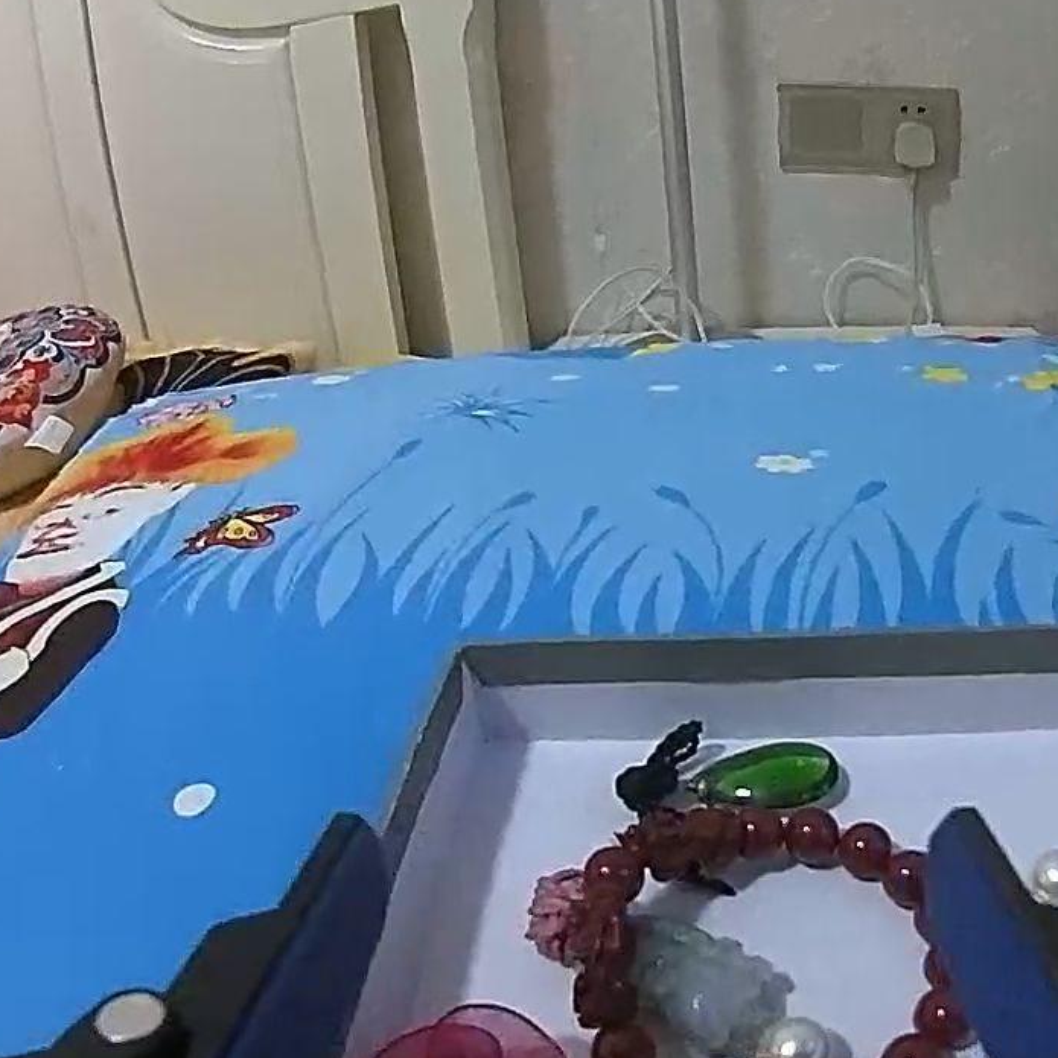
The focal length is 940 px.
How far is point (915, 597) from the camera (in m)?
0.28
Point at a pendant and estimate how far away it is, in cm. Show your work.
Location: (783, 775)
Opposite edges: (693, 775), (841, 775)
Apparent size = 841 − 693 = 148 px
Physical size ≈ 3.4 cm
Distance from the camera = focal length × physical size / apparent size = 940 × 3.4 / 148 = 21.6 cm
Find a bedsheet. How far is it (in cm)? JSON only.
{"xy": [224, 617], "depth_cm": 29.4}
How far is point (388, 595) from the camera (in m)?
0.30
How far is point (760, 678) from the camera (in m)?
0.22
